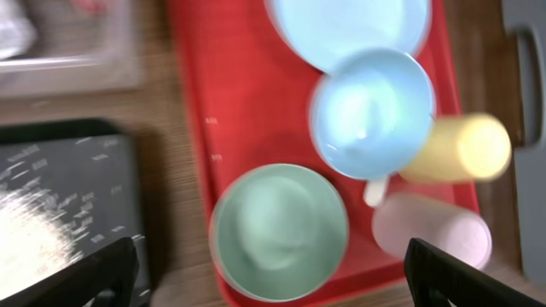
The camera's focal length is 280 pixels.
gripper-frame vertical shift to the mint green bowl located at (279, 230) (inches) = down by 5
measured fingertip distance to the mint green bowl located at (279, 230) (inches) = 8
